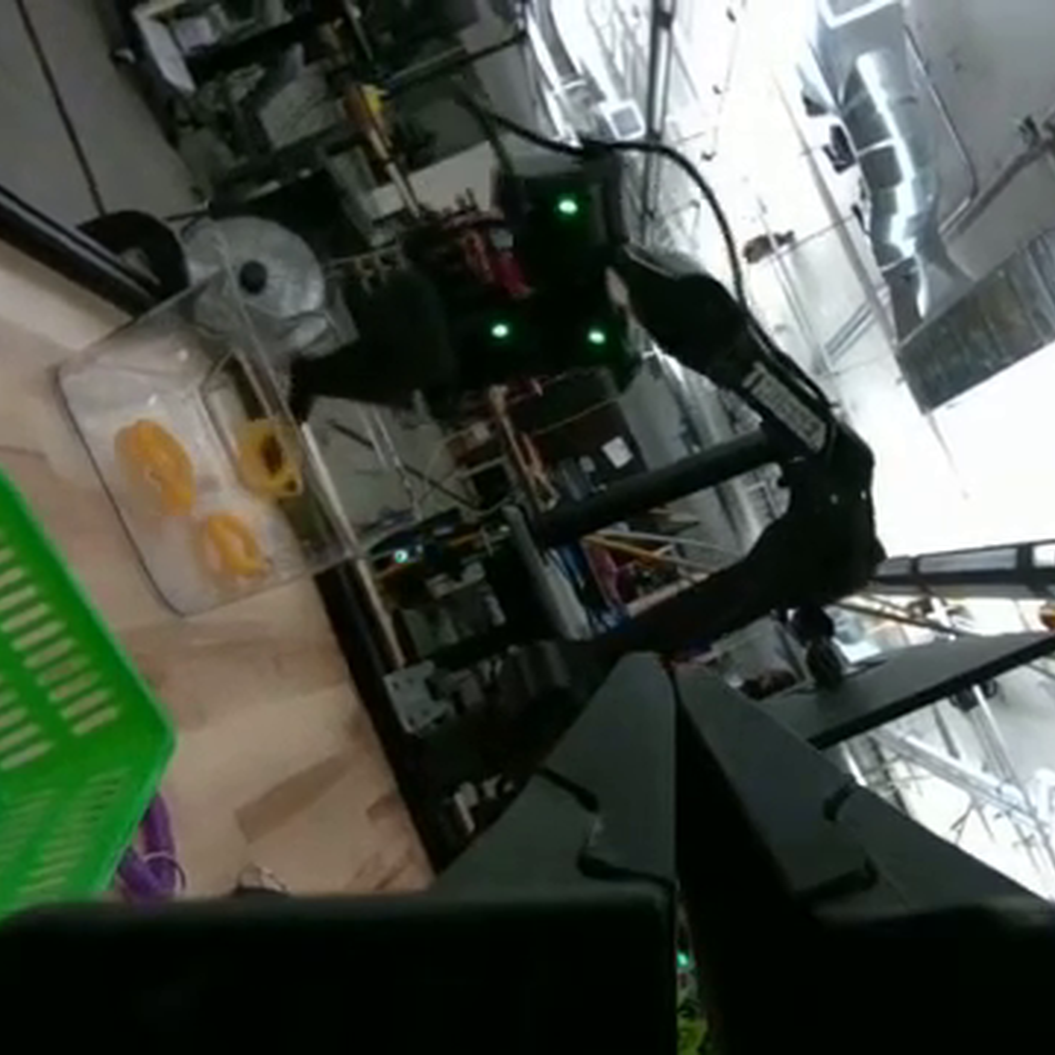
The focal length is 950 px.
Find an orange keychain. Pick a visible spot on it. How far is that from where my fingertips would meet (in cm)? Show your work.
Where the fingertips would meet: at (679, 702), depth ≈ 11.0 cm
Orange keychain: at (156, 458), depth ≈ 55.2 cm
Ahead = object depth - fingertip depth = 55.2 - 11.0 = 44.2 cm
Right of the fingertips ≈ -26.4 cm
Down from the fingertips ≈ -6.4 cm
Straight-line distance = sqrt(ahead^2 + right^2 + down^2) = sqrt(44.2^2 + (-26.4)^2 + (-6.4)^2) = 51.9 cm
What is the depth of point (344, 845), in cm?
64.4
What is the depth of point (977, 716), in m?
4.191
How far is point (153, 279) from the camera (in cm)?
75.8
